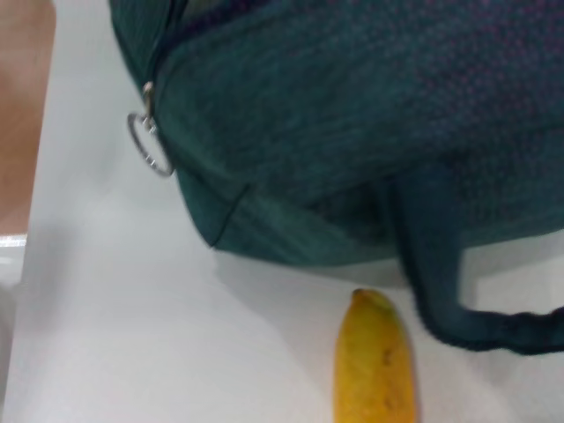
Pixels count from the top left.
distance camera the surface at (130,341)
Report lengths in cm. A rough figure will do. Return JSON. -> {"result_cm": 27}
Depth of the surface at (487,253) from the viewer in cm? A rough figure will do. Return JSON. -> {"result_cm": 29}
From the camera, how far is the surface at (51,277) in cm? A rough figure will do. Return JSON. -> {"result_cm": 28}
